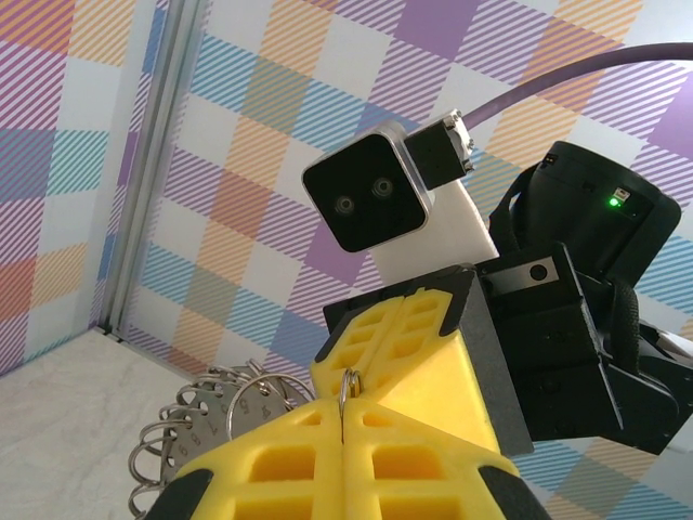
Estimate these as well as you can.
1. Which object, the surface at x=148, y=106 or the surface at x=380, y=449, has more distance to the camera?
the surface at x=148, y=106
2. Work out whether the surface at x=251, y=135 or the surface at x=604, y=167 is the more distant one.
the surface at x=251, y=135
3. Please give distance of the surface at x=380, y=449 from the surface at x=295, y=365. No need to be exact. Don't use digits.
sixty-nine centimetres
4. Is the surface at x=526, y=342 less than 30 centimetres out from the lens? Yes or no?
yes
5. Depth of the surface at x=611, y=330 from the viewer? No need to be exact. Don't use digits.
twenty-two centimetres
